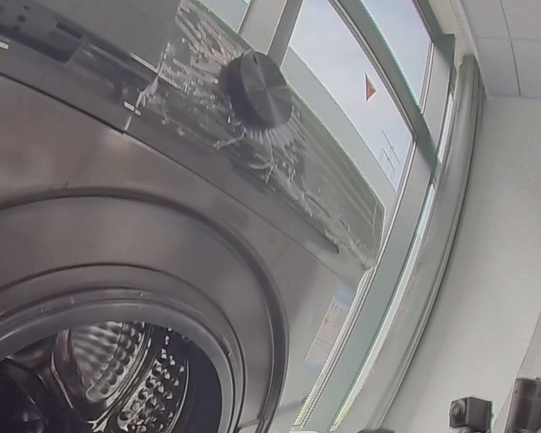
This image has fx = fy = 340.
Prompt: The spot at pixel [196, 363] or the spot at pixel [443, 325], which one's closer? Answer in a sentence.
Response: I'd say the spot at pixel [196, 363].

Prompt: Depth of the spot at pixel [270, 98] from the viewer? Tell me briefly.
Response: 265 mm, roughly.

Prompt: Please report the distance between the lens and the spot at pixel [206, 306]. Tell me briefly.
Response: Estimated at 273 mm.

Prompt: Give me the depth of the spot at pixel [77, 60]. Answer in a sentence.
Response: That's 166 mm.

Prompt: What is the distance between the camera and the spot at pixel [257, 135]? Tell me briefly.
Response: Around 269 mm.

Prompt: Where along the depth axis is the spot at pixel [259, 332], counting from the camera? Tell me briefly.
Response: Somewhere near 327 mm.

